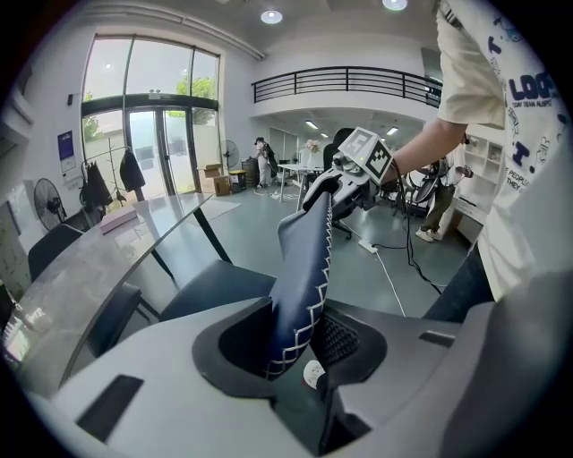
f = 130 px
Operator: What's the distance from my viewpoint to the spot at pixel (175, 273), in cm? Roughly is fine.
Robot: About 104 cm.
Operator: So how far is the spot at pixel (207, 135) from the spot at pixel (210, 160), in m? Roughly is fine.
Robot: I'd say 0.76 m.
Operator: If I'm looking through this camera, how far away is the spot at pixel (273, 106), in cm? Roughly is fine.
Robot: The camera is 340 cm from the spot at pixel (273, 106).
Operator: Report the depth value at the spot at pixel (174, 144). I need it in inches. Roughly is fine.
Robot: Around 95 in.
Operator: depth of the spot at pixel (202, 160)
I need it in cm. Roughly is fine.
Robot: The depth is 327 cm.
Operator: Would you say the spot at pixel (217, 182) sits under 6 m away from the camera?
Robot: Yep
